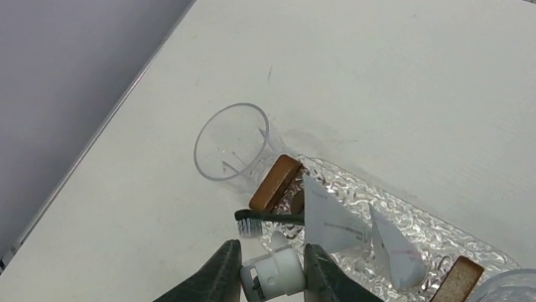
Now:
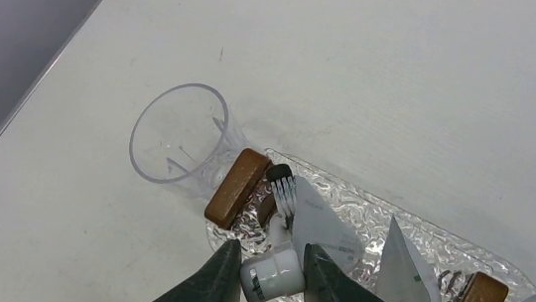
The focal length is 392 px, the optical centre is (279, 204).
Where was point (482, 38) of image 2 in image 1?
[496, 57]
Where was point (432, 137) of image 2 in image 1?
[445, 145]
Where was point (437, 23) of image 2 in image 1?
[455, 44]
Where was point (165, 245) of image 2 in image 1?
[219, 232]
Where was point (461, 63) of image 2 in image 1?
[474, 79]
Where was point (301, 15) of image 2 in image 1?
[337, 39]
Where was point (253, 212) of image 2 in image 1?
[286, 204]
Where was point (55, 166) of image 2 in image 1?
[135, 166]
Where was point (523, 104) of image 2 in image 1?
[529, 116]
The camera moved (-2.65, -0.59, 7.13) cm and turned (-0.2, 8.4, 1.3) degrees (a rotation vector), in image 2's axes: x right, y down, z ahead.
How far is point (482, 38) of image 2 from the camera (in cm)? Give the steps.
Same point in image 1: (496, 57)
Lens distortion: small
With the camera's turn undone = (496, 57) rotated by (0.2, -8.4, -1.3) degrees = (423, 61)
Shift in x = 423 - 482 = -59 px
Pixels from centre = 423 - 279 = 144 px
Depth = (focal length * move right - pixels from centre * move ahead) / shift = (392 * (-2.65) - 144 * 7.13) / (-59) = (-1038.8 - 1026.72) / (-59) = -2065.52 / (-59) = 35.0 cm
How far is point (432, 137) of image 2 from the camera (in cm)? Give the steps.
Same point in image 1: (445, 145)
Lens distortion: small
With the camera's turn undone = (445, 145) rotated by (0.2, -8.4, -1.3) degrees = (380, 144)
Shift in x = 380 - 432 = -52 px
Pixels from centre = 380 - 279 = 101 px
Depth = (focal length * move right - pixels from centre * move ahead) / shift = (392 * (-2.65) - 101 * 7.13) / (-52) = (-1038.8 - 720.13) / (-52) = -1758.93 / (-52) = 33.8 cm
